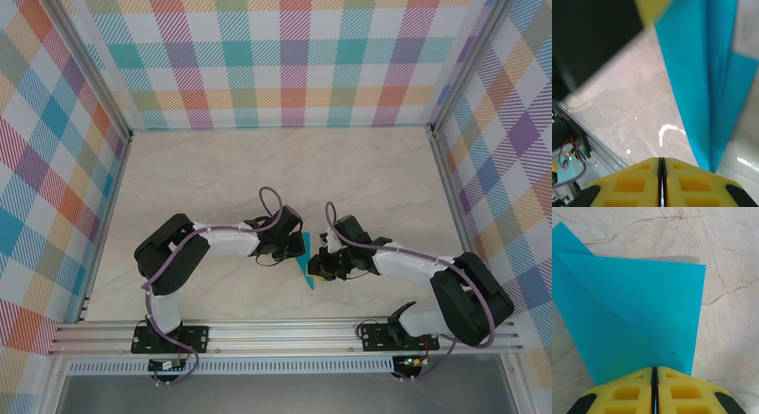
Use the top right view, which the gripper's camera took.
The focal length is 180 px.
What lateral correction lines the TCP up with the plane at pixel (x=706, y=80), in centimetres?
2.4 centimetres right.
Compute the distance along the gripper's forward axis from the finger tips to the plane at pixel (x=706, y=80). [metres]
Roughly 0.023 metres.
